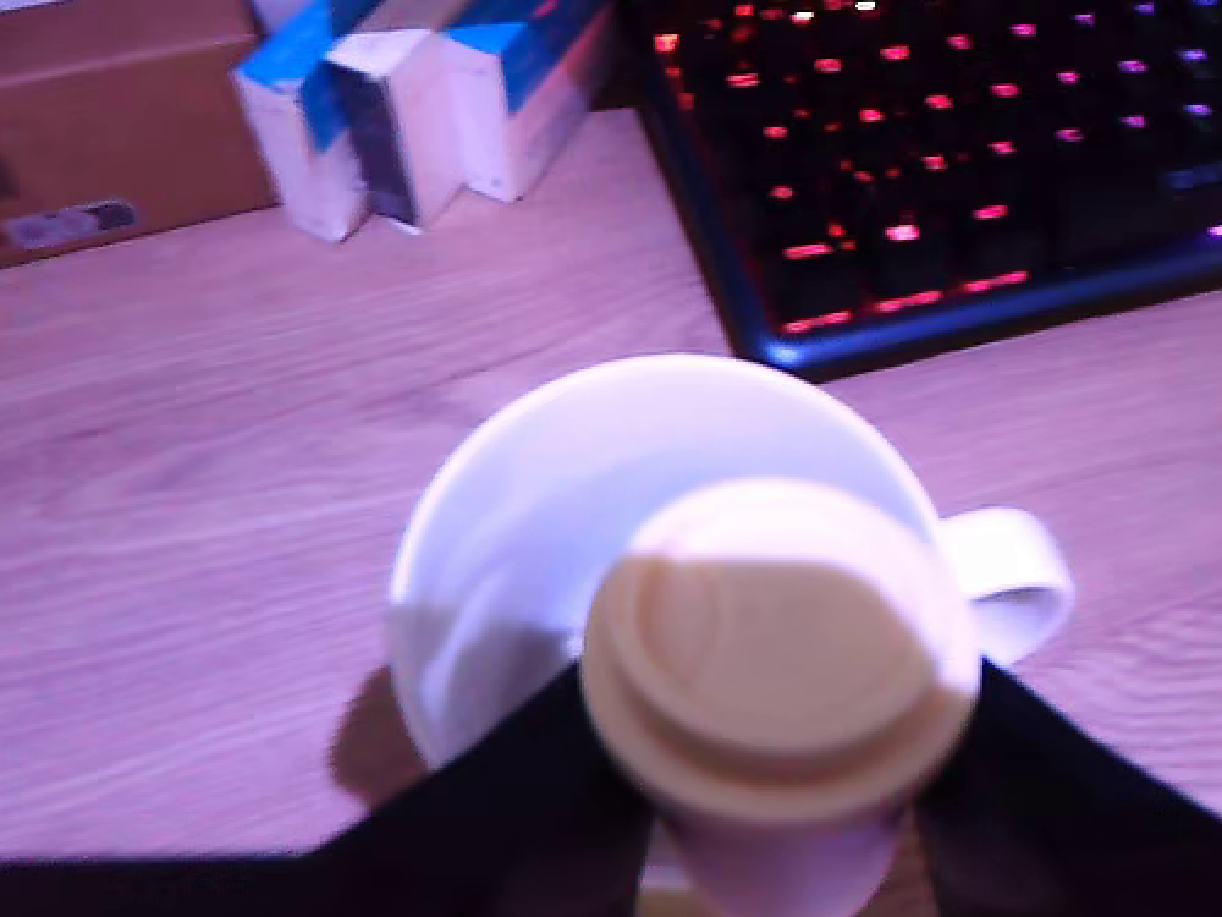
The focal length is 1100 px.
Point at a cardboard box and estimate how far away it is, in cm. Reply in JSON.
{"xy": [91, 111], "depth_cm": 26.2}
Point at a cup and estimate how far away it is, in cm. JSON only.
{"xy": [546, 495], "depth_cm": 18.4}
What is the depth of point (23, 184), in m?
0.269
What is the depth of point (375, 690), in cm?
22.7
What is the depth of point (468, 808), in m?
0.084
